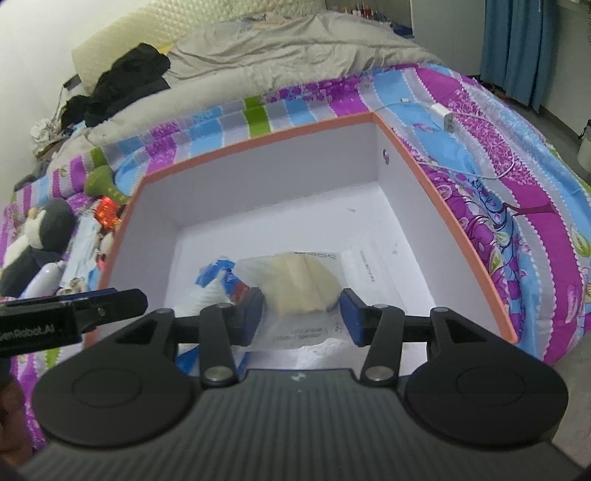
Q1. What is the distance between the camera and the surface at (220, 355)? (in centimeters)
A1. 6.4 centimeters.

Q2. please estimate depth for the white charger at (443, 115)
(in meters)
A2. 0.440 meters.

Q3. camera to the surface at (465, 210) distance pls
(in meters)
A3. 0.278 meters.

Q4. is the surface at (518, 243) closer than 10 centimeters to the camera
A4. No.

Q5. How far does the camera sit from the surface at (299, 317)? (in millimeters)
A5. 128 millimeters.

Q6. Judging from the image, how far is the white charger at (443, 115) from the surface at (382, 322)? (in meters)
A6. 0.498 meters.

